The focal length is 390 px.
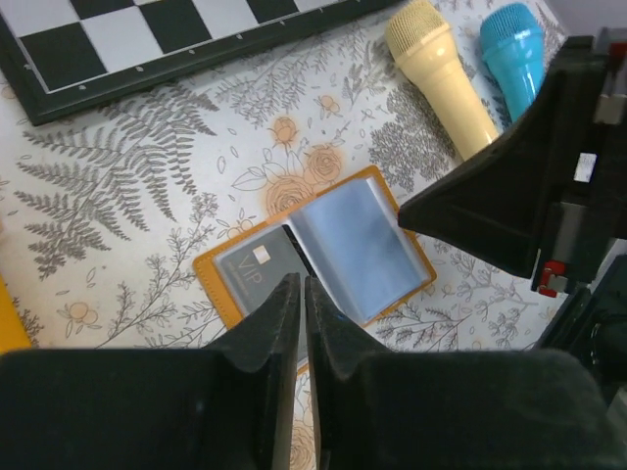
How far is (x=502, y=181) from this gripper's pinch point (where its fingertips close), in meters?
0.109

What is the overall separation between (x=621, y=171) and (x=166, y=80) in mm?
247

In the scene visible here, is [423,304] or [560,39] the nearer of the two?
[423,304]

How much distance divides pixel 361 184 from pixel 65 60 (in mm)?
206

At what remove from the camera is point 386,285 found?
28.4 cm

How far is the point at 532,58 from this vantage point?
33.0 cm

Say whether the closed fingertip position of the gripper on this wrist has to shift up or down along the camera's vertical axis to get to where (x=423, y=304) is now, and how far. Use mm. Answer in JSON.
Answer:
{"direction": "down", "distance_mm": 35}

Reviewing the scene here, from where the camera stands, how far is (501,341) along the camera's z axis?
32.8cm

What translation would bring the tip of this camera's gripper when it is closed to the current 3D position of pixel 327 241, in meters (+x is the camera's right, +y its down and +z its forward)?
(0.017, -0.016, 0.125)

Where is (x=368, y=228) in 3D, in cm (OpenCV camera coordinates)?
(4.6, -0.7, 28.5)

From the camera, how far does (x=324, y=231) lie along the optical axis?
27.4cm

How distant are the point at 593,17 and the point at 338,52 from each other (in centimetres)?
33.4

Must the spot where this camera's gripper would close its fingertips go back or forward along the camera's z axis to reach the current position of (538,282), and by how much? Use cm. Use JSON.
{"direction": "forward", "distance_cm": 2.5}

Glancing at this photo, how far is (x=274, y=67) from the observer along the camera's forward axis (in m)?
0.291

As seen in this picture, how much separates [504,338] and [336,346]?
30.7 centimetres

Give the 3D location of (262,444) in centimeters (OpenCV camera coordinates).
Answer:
(-0.7, 3.3, 6.1)

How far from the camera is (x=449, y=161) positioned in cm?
33.5

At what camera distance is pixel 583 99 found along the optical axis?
13.6cm

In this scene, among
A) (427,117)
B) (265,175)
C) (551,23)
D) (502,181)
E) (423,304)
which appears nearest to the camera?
(502,181)

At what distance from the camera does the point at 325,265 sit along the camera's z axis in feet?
0.903

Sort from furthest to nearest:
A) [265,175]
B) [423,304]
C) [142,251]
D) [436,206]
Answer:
[423,304]
[265,175]
[142,251]
[436,206]

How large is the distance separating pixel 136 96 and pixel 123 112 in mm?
14

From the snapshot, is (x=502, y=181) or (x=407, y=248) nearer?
(x=502, y=181)

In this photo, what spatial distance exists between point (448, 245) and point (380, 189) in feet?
0.267

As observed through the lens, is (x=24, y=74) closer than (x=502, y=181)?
No

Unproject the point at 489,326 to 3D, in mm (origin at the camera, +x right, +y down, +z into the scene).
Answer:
(156, 76, 326)

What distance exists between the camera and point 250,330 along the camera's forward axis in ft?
0.294
